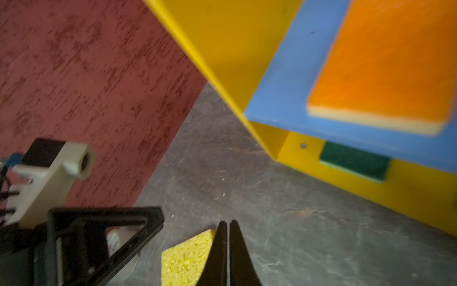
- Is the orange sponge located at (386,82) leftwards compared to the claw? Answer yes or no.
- No
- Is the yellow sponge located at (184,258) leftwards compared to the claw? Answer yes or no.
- Yes
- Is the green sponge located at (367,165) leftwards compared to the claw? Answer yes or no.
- No
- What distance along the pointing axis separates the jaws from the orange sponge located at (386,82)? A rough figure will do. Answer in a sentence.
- Ignoring sideways offset, the orange sponge located at (386,82) is ahead of the fingertips along the gripper's axis by 4 cm.
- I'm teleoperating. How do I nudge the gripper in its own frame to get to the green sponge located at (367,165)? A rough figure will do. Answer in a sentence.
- You'd move 17 cm to the right, 3 cm down and 10 cm forward.
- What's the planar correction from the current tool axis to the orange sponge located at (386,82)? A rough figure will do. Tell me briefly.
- Shift 10 cm to the right and 7 cm up.
